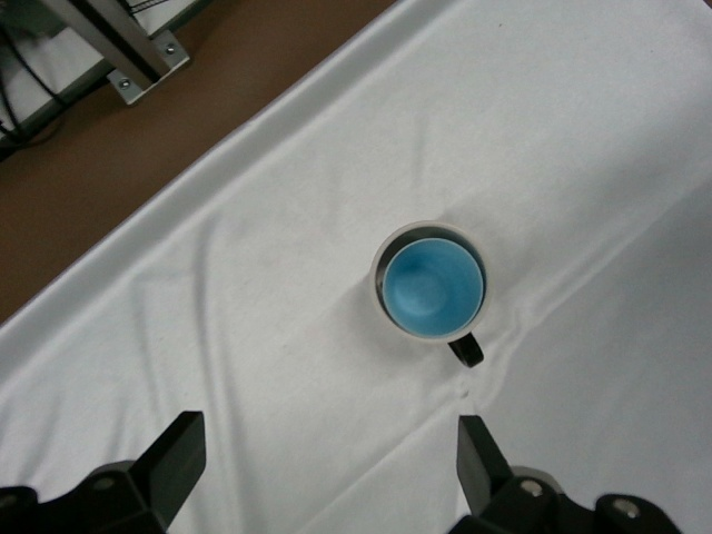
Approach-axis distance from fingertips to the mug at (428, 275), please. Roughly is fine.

About 18 centimetres

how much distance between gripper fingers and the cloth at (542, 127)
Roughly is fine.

About 38 centimetres

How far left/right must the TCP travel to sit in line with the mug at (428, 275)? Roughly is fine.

Right by 6 centimetres

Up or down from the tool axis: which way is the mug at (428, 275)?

Up

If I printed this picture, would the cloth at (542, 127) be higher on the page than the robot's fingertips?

Yes

